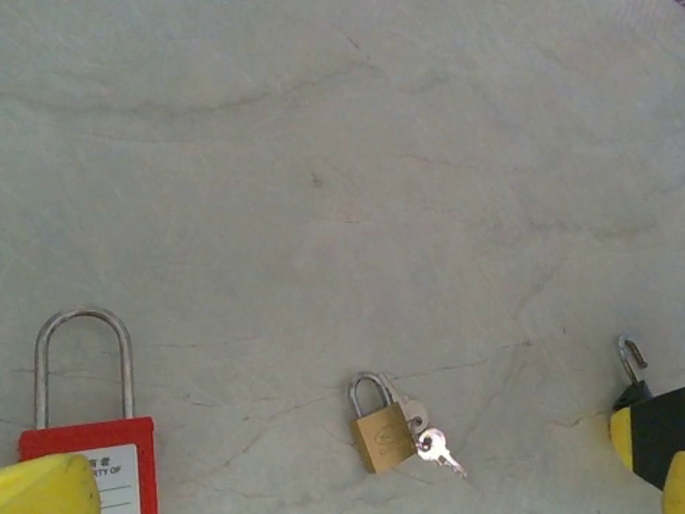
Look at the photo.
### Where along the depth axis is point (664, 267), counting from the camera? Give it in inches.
16.6

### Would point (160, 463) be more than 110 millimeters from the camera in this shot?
yes

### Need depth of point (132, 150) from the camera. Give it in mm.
243

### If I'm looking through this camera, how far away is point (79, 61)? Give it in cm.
24.5

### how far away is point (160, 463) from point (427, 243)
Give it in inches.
6.8

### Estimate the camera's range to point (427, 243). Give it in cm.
30.6

